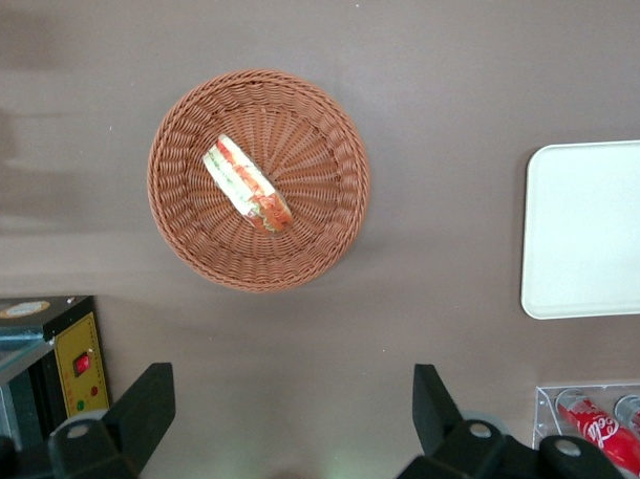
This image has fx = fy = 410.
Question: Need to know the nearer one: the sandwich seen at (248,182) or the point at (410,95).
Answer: sandwich seen at (248,182)

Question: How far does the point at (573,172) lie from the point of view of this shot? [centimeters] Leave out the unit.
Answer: 58.3

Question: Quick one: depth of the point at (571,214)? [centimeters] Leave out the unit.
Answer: 59.6

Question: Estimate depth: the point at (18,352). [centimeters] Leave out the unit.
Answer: 49.4

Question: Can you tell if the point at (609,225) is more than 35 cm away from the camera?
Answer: Yes.

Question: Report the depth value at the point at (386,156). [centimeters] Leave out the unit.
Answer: 58.2

